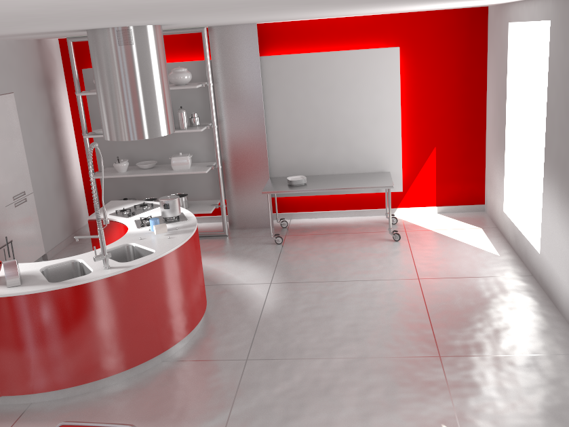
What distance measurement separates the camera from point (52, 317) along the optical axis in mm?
4248

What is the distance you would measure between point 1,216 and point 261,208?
3.08 meters

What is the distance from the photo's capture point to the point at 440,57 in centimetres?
747

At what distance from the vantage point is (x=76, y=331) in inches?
170

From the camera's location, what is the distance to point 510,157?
6759mm

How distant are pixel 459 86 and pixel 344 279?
10.2 feet

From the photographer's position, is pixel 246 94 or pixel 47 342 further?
pixel 246 94

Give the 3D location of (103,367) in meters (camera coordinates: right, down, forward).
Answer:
(-1.34, 1.14, 4.48)

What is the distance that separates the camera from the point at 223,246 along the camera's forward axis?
7.41 metres

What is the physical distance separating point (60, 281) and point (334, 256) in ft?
10.2

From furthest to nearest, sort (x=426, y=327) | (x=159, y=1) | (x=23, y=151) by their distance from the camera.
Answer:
1. (x=23, y=151)
2. (x=426, y=327)
3. (x=159, y=1)

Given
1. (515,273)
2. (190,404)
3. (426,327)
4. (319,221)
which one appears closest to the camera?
(190,404)

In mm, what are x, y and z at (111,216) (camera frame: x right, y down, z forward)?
(-1664, 32, 5822)

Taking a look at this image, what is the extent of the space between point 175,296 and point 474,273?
3.03 m

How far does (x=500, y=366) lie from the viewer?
4.40m

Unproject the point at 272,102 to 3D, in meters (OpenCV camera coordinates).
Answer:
(-0.15, -1.39, 7.56)

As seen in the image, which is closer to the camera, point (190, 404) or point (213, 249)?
point (190, 404)

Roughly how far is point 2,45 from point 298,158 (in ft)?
11.9

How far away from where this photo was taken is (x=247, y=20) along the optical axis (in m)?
5.68

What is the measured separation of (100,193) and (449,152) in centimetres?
481

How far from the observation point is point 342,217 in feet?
26.8

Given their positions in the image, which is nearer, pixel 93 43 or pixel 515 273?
pixel 93 43

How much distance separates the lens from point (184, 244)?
16.2 ft
